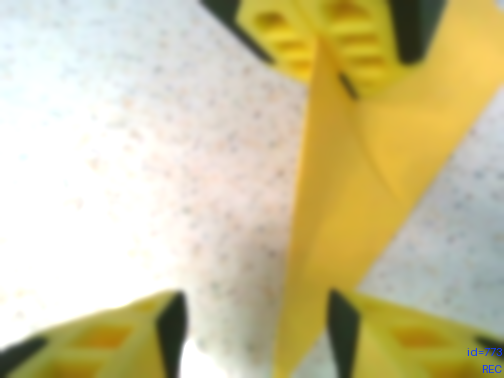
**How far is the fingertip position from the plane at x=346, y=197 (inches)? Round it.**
3 in

